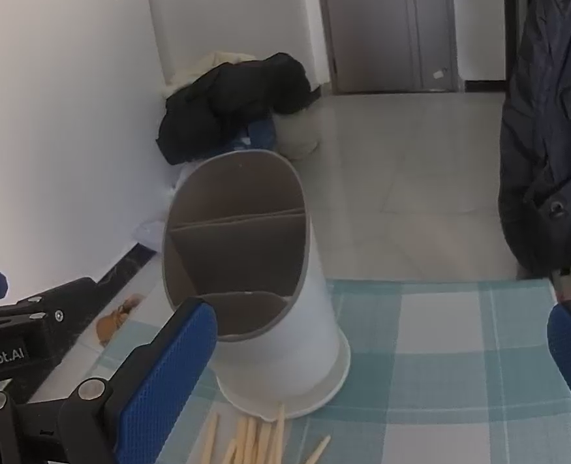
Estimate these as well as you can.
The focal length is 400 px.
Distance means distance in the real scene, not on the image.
How far is the spot at 568,309 away from the spot at 464,203?
about 4.1 ft
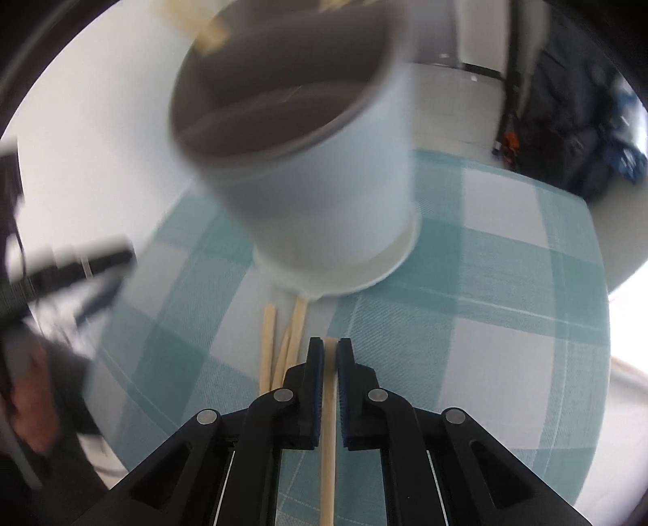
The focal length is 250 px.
How far is the spot at 355,357 away from the spot at 448,319?
about 0.2 ft
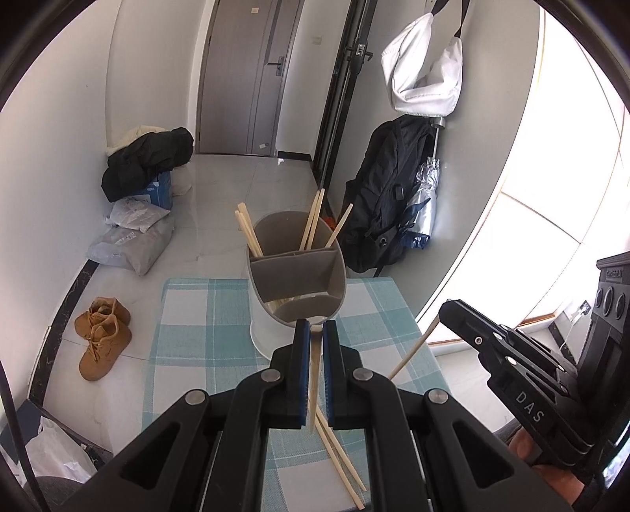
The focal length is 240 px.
How far is the spot at 197,132 away from the spot at 506,180?
about 8.5 ft
